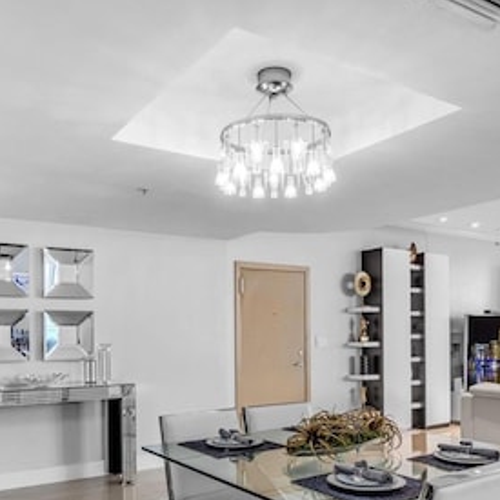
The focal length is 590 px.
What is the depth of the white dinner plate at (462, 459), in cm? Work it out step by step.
Edge pixels: (432, 454), (499, 460)
Actual size ≈ 28.1 cm
Size in the image = √((499 − 432)² + (460 − 454)²) = 67 px
Distance from the camera = focal length × actual size ÷ size in the image = 590 × 28.1 ÷ 67 = 247.4 cm
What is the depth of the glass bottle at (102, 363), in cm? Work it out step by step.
Edge pixels: (103, 343), (103, 383)
Actual size ≈ 34.1 cm
Size in the image = 383 − 343 = 40 px
Distance from the camera = focal length × actual size ÷ size in the image = 590 × 34.1 ÷ 40 = 503.0 cm
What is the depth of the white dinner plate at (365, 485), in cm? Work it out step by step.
Edge pixels: (327, 482), (405, 485)
Actual size ≈ 27.6 cm
Size in the image = √((405 − 327)² + (485 − 482)²) = 78 px
Distance from the camera = focal length × actual size ÷ size in the image = 590 × 27.6 ÷ 78 = 208.8 cm
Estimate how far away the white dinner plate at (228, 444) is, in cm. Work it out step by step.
Edge pixels: (205, 442), (256, 444)
Actual size ≈ 24.3 cm
Size in the image = √((256 − 205)² + (444 − 442)²) = 51 px
Distance from the camera = focal length × actual size ÷ size in the image = 590 × 24.3 ÷ 51 = 281.1 cm
